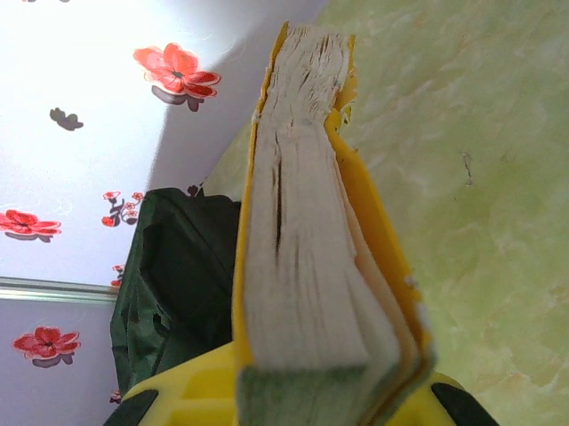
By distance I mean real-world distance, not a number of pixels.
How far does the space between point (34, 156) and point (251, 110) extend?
34.1 centimetres

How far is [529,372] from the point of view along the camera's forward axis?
0.186 m

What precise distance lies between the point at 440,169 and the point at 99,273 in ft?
2.587

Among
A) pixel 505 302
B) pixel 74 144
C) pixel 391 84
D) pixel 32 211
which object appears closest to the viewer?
pixel 505 302

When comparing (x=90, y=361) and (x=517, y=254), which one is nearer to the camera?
(x=517, y=254)

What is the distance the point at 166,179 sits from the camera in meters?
0.622

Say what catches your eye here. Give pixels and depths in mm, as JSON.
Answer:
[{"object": "book", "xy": [302, 267], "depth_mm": 55}, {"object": "bag", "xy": [173, 284], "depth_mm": 375}]

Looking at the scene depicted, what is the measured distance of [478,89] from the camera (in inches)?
9.61

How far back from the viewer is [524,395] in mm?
186

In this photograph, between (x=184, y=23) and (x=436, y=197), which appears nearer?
(x=436, y=197)

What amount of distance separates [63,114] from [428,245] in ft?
1.668

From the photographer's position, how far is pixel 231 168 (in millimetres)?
532

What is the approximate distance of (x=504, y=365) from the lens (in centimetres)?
19.6

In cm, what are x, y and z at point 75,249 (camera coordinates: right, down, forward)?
(-44.1, 7.6, 71.4)

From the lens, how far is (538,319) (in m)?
0.188

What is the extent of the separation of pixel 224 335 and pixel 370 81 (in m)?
0.282

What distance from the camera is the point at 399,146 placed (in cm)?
28.9

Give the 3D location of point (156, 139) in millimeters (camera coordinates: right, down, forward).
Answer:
(-208, -118, 552)
